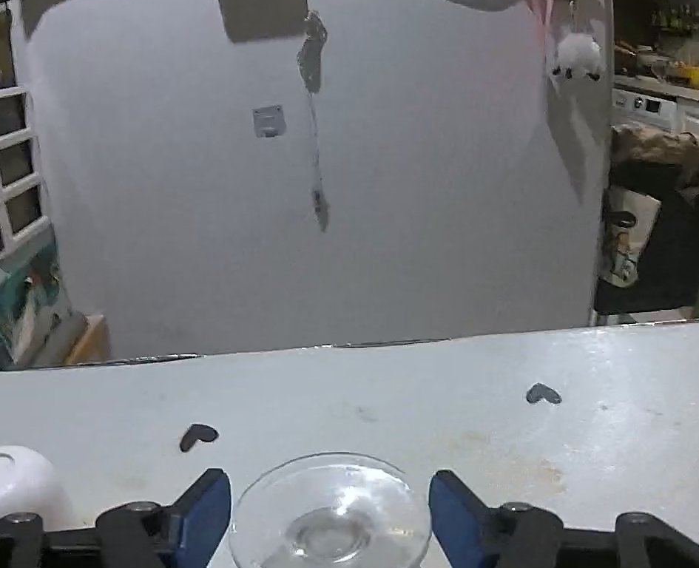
[INFO] the surface at <137, 341> camera distance (metres): 1.110
[INFO] the surface at <453, 22> depth value (metres): 0.899
[INFO] depth separation the surface at <106, 501> to the surface at <667, 238> (metres): 0.803
